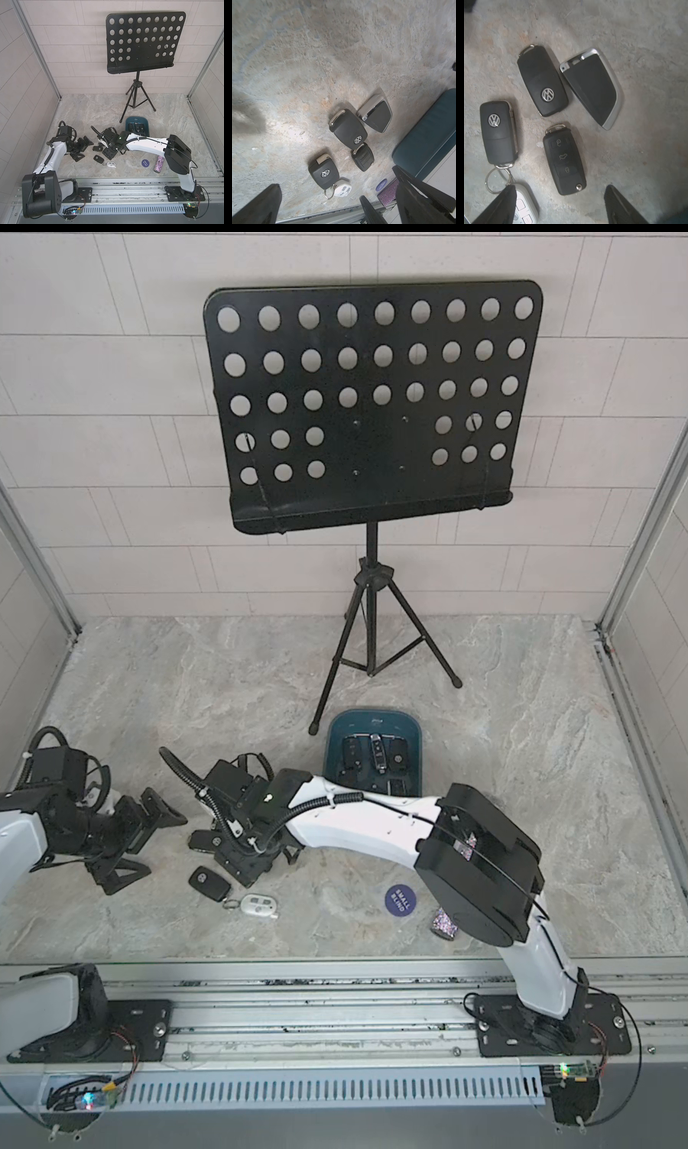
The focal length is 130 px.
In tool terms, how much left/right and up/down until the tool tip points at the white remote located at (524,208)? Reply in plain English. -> 4.2 cm left and 7.0 cm down, then it's aligned.
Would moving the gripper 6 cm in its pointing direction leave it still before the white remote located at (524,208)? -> no
